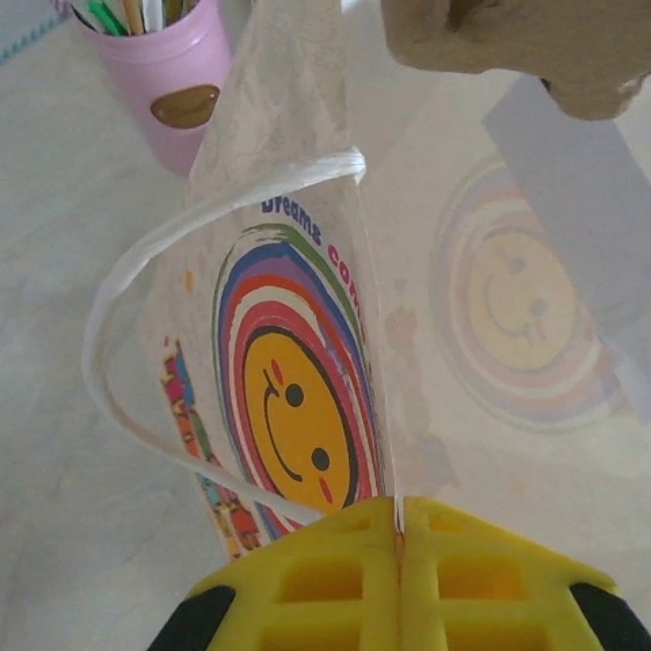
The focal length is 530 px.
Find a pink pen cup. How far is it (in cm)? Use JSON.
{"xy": [168, 73], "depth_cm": 40.5}
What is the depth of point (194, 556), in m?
0.388
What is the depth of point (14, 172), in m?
0.519
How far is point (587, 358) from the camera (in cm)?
40.4
